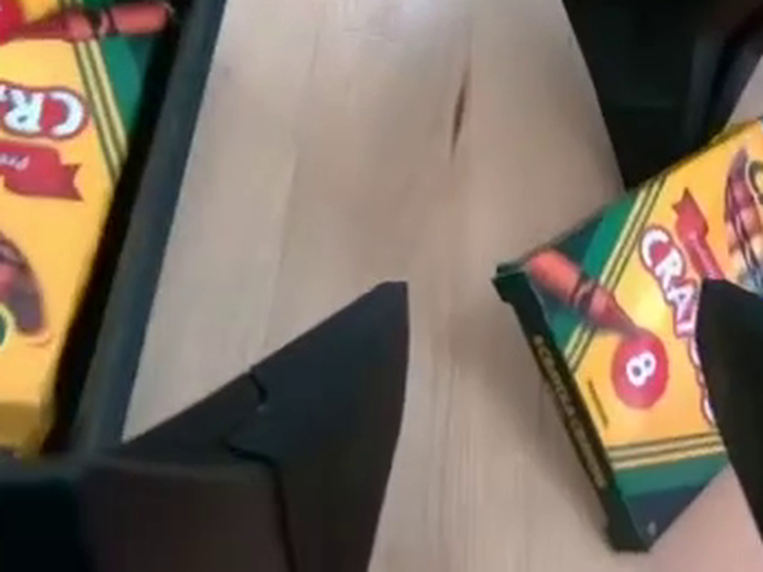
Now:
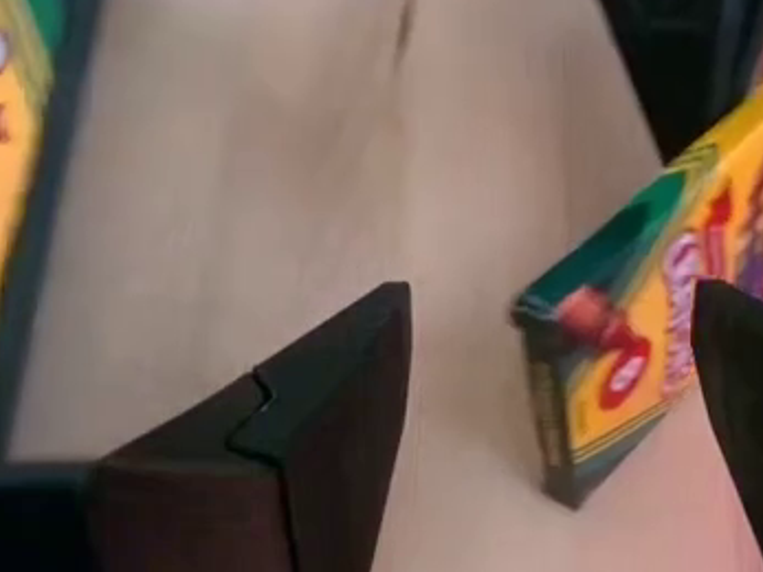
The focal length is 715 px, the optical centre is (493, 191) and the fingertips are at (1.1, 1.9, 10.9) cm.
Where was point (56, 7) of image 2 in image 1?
[137, 75]
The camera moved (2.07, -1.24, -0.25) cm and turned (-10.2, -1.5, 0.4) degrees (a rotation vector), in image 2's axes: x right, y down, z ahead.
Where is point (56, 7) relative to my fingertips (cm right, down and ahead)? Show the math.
Match in image 1: (137, 75)
Lens distortion: small
With the camera's turn undone = (137, 75) rotated by (10.2, 1.5, -0.4) degrees = (143, -56)
Disparity in x = 143 - 56 = 87 px
Pixels from centre = 143 - 493 = -350 px
Depth = (focal length * move right - pixels from centre * move ahead) / disparity = (715 * 2.07 - (-350) * (-0.25)) / 87 = (1480.05 - 87.5) / 87 = 1392.55 / 87 = 16.0 cm
Right of the camera = (x - centre x) * depth / focal length = (56 - 493) * 16.0 / 715 = -9.8 cm
Down from the camera = (y - centre y) * depth / focal length = (7 - 191) * 16.0 / 715 = -4.1 cm
From the fingertips = (right, down, depth) - fingertips = (-9.8, -4.1, 16.0) - (1.1, 1.9, 10.9) = (-10.9, -6.0, 5.1) cm
Between the fingers? no
